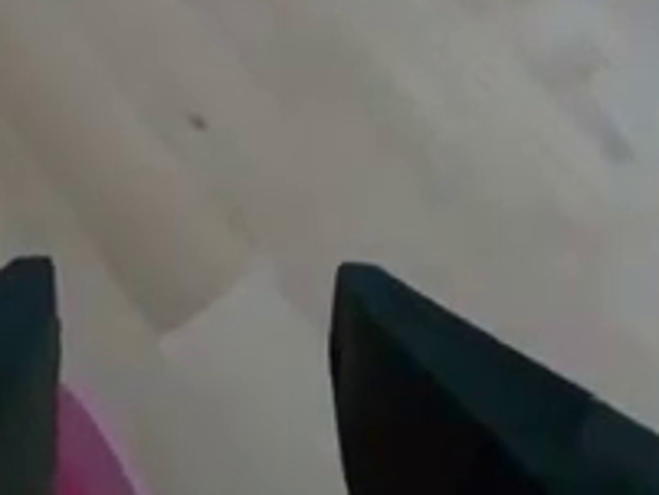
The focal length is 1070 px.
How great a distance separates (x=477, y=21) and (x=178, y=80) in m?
0.119

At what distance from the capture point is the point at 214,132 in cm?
39.2

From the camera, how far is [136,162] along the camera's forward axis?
0.382 m

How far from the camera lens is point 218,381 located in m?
0.359

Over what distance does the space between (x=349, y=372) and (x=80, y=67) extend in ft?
1.024

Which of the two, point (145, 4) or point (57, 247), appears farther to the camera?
point (145, 4)

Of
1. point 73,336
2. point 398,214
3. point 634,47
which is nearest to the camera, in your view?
point 73,336

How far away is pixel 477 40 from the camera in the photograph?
42.6 centimetres

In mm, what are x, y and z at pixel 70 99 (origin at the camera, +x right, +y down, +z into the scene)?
(-95, -54, 386)

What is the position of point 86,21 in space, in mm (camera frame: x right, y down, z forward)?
(-93, -87, 400)

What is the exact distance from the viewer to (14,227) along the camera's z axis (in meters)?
0.365

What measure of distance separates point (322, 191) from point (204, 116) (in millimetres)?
51

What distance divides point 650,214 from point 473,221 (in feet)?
0.206

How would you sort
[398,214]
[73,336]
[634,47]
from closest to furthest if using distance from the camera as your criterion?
[73,336]
[398,214]
[634,47]

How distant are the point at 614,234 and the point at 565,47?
0.251 ft

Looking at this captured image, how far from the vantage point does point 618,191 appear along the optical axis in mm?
412

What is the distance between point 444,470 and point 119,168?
312 mm

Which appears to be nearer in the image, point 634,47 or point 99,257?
point 99,257

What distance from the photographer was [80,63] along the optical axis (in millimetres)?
393

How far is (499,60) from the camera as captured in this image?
42.5 centimetres

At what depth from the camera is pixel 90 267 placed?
0.364 metres

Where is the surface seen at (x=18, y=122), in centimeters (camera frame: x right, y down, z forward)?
(-11.3, -4.5, 37.9)
